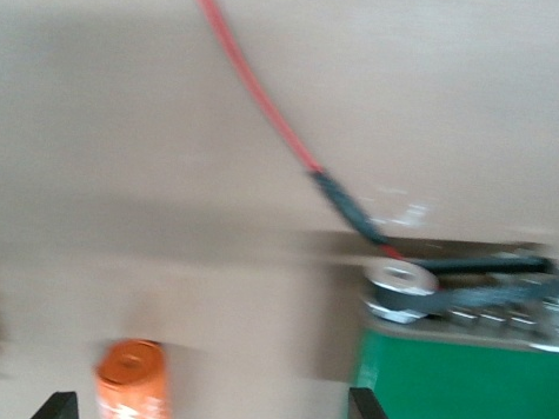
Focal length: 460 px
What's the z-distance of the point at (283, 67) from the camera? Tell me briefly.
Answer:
234 mm, roughly.
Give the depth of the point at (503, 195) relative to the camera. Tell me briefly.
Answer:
264 mm, roughly.
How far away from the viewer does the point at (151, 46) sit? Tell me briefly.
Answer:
229 mm, roughly.
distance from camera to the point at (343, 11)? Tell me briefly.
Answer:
Somewhere near 224 mm.
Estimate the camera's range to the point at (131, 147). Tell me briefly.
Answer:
Close to 250 mm.
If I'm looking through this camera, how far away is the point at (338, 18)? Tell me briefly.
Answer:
226 mm or so.
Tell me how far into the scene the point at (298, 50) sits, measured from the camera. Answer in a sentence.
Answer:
It's roughly 231 mm from the lens.
